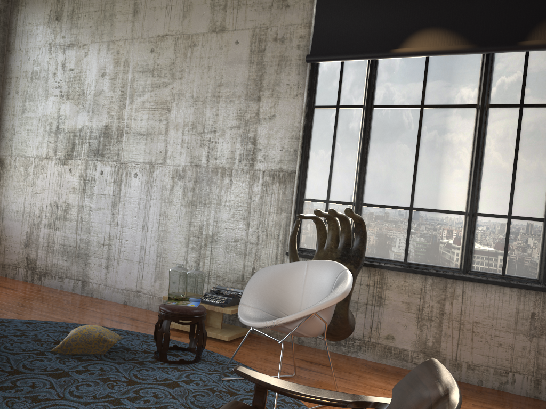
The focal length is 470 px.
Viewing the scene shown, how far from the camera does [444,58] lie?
4.69 m

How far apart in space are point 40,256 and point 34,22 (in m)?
3.55

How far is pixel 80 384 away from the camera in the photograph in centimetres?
336

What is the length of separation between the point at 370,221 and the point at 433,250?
0.69m

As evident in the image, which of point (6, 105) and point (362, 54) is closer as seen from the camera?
point (362, 54)

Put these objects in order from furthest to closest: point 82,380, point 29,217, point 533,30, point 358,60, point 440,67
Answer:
point 29,217
point 358,60
point 440,67
point 533,30
point 82,380

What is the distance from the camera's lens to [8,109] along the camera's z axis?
7.35m

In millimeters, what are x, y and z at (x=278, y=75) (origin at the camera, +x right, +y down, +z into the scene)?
(63, -1631, 5351)

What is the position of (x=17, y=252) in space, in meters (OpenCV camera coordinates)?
(-3.84, 0.49, 7.11)

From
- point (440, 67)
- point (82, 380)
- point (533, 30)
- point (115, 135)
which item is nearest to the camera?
point (82, 380)

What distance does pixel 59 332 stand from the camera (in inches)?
180

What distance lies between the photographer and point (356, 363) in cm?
462

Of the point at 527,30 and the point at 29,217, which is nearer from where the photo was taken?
the point at 527,30

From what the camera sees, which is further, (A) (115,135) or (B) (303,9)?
(A) (115,135)

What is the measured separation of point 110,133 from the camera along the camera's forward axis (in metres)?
6.41

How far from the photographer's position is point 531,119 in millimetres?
4331

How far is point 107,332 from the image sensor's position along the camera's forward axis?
4.16 metres

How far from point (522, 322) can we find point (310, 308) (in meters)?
2.25

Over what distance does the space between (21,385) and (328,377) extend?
2.38 m

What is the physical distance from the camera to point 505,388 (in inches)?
167

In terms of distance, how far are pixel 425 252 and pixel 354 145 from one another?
1339mm

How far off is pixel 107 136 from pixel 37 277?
2362 mm

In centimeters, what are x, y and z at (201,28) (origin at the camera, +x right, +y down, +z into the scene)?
(-89, -237, 584)
